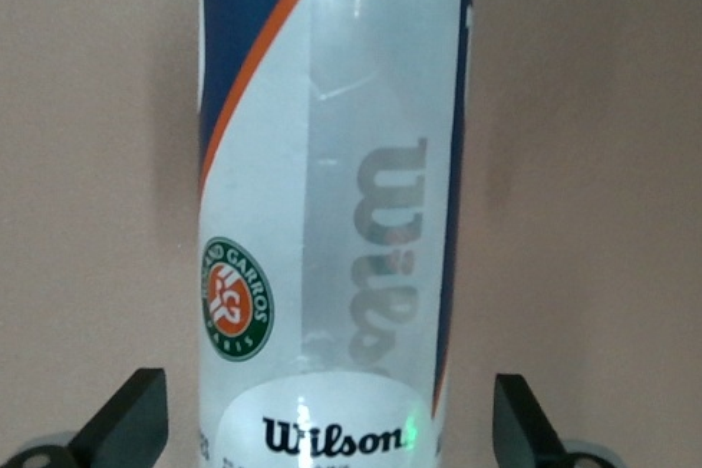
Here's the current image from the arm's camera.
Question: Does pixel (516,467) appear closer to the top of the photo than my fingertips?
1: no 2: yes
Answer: 1

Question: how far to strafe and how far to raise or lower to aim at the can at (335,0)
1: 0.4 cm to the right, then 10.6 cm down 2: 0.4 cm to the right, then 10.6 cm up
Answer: 2

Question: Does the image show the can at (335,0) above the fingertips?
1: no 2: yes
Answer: 2

